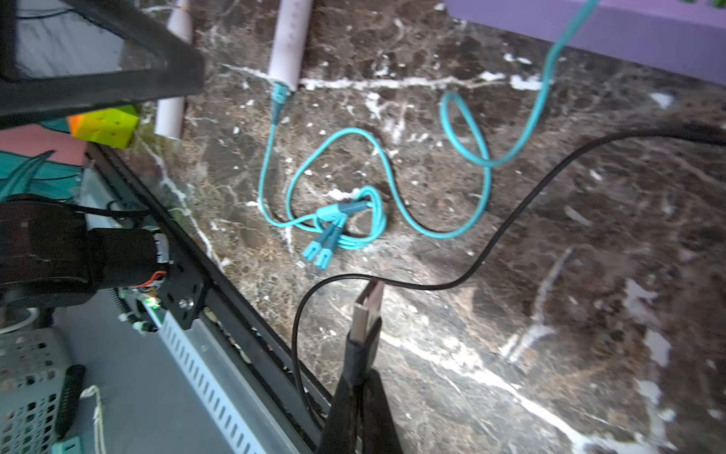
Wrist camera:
So how far is pixel (218,441) from pixel (190,384)? [metres] Around 0.07 m
Depth of pixel (218,441) from the viewer? [metres] Around 0.27 m
In this image, which is closer: pixel (417,242) or pixel (190,384)? Pixel (417,242)
